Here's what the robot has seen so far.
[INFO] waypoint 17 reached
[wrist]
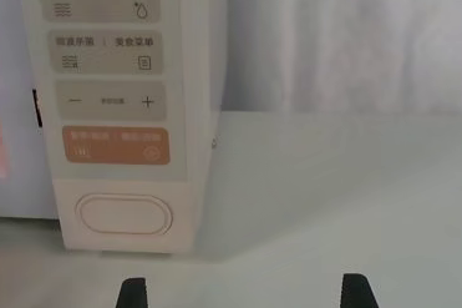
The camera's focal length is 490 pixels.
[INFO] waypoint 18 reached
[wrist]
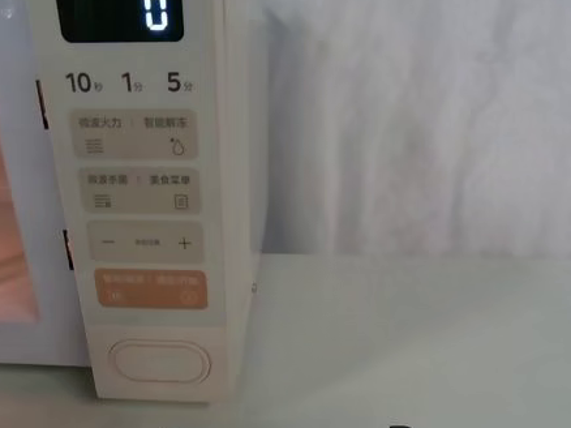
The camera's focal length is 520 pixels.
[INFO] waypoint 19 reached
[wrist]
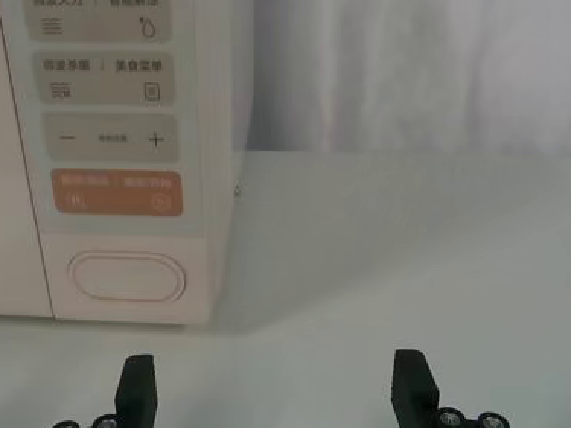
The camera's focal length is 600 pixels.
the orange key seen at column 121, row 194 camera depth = 0.270m.
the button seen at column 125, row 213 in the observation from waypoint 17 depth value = 0.291m.
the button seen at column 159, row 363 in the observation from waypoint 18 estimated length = 0.057m.
